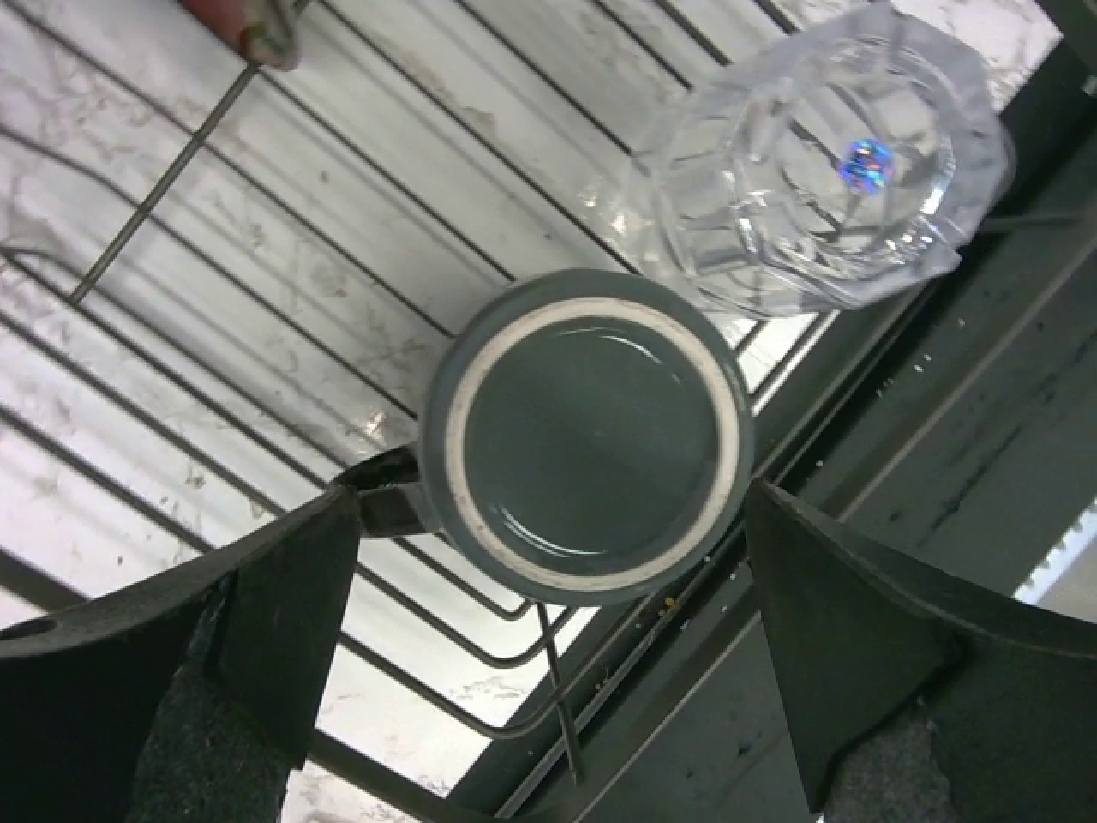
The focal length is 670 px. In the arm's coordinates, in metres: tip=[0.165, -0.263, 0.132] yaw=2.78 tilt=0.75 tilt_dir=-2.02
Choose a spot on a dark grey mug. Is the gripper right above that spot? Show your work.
Dark grey mug: pixel (580, 458)
Going straight down, the gripper lands at: (547, 487)
Offset right in the image: about 0.008 m
Offset up in the image: about 0.006 m
Image right, in the arm's axes = (cos(yaw), sin(yaw)) = (cos(2.78), sin(2.78)) = (-0.935, 0.354)
Image up, in the arm's axes = (-sin(yaw), cos(yaw)) = (-0.354, -0.935)
Move = offset right * image right + offset up * image up = 0.008 * (-0.935, 0.354) + 0.006 * (-0.354, -0.935) = (-0.010, -0.003) m
Goal = tip + move = (0.165, -0.263) + (-0.010, -0.003) = (0.155, -0.266) m
Length of the move = sqrt((-0.010)^2 + (-0.003)^2) = 0.010 m
Lined up (within 0.02 m)? 0.010 < 0.02, so yes
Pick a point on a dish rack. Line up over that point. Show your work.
Dish rack: pixel (199, 376)
Going straight down, the gripper lands at: (547, 487)
Offset right in the image: about -0.125 m
Offset up in the image: about 0.020 m
Image right, in the arm's axes = (cos(yaw), sin(yaw)) = (cos(2.78), sin(2.78)) = (-0.935, 0.354)
Image up, in the arm's axes = (-sin(yaw), cos(yaw)) = (-0.354, -0.935)
Move = offset right * image right + offset up * image up = -0.125 * (-0.935, 0.354) + 0.020 * (-0.354, -0.935) = (0.110, -0.063) m
Goal = tip + move = (0.165, -0.263) + (0.110, -0.063) = (0.275, -0.326) m
Length of the move = sqrt(0.110^2 + (-0.063)^2) = 0.127 m
Lined up already (within 0.02 m)? 0.127 >= 0.02, so no
